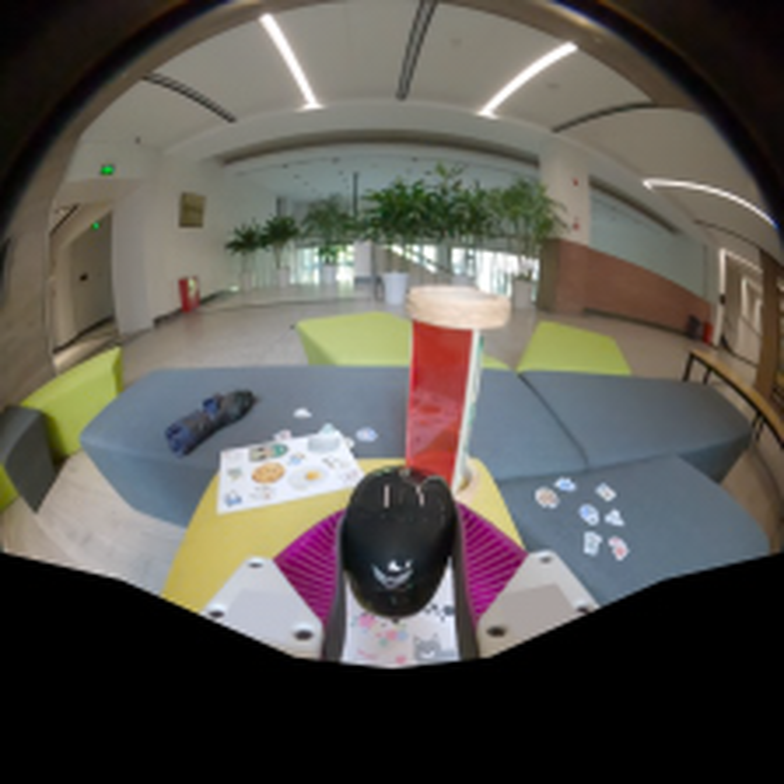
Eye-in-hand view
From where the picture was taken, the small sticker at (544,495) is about 42.9 cm away.
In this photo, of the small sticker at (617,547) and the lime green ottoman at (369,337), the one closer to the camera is the small sticker.
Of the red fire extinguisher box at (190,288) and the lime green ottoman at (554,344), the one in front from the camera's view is the lime green ottoman.
